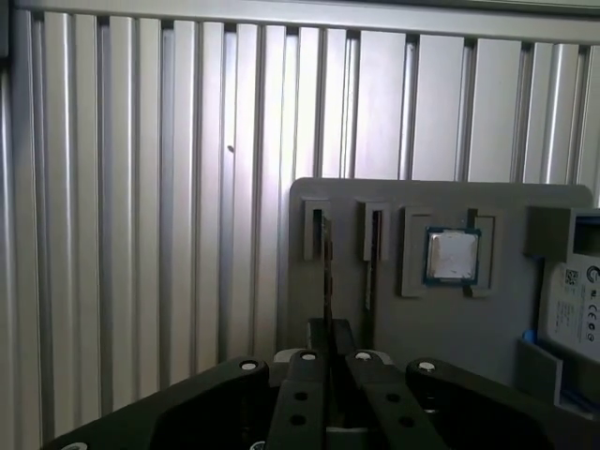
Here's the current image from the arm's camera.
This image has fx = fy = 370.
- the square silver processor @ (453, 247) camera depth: 23.3 centimetres
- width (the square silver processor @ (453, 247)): 3.2 centimetres
